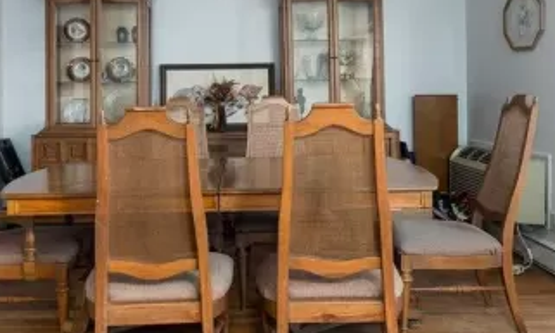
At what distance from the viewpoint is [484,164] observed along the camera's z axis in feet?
14.3

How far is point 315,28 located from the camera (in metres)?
4.73

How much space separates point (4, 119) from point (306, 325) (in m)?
3.24

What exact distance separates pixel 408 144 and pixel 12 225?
296cm

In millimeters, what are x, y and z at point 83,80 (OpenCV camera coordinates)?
(-1428, -638, 4667)

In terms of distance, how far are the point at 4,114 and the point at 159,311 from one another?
3.34m

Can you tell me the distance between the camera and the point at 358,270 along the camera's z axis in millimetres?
2157

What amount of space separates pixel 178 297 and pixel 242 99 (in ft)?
8.51

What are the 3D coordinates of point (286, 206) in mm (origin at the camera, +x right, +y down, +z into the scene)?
(23, 123, 2090)

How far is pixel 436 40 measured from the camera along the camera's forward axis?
512cm

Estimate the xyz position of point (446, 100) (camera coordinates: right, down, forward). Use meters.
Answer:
(1.27, -0.51, 5.00)

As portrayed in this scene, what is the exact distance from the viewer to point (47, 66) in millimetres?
4565

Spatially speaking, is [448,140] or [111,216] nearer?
[111,216]

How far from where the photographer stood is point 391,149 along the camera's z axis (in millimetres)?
4612

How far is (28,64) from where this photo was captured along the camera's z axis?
4864 millimetres

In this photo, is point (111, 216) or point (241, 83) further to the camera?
point (241, 83)

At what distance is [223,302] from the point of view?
232 centimetres

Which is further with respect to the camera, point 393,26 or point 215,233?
point 393,26

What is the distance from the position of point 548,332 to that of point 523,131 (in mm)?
908

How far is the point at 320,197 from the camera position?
2.11 m

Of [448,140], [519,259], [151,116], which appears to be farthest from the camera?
[448,140]

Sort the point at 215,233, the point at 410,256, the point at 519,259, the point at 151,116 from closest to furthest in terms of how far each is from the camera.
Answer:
the point at 151,116 < the point at 410,256 < the point at 215,233 < the point at 519,259

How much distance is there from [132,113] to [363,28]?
306 cm
